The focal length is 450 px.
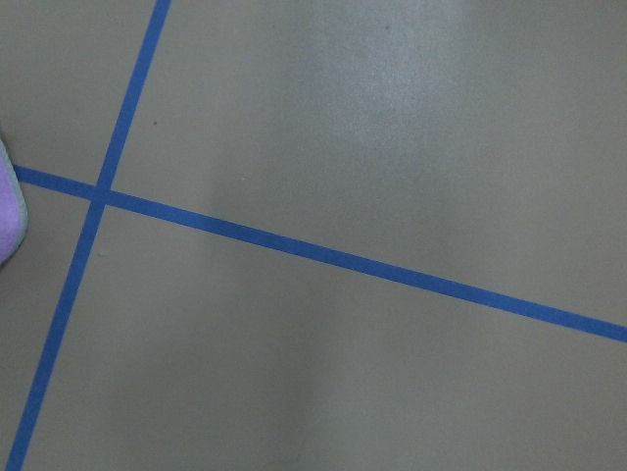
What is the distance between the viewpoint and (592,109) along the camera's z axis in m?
0.312

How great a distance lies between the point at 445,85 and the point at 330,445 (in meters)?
0.251

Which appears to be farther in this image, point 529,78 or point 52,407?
point 529,78

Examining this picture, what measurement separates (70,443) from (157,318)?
0.095m

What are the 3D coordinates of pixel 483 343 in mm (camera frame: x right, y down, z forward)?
(110, 72, 297)

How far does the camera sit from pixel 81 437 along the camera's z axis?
0.287m

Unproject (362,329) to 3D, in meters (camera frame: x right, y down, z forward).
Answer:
(0.032, 0.062, 0.296)

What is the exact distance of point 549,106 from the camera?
1.021 ft

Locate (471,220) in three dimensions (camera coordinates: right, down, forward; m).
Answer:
(0.105, -0.009, 0.304)

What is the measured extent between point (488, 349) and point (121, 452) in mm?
244

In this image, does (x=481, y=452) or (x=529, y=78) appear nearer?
(x=481, y=452)

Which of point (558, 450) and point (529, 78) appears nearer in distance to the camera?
point (558, 450)

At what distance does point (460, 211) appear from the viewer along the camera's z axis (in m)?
0.304

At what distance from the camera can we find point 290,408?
0.291 metres

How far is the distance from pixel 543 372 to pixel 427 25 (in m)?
0.247

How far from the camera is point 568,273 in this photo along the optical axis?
30.1 cm

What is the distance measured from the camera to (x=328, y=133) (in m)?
0.308

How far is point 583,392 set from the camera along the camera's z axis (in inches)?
11.60

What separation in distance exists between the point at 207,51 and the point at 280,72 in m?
0.053

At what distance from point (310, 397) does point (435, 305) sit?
0.332ft

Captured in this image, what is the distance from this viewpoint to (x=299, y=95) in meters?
0.310
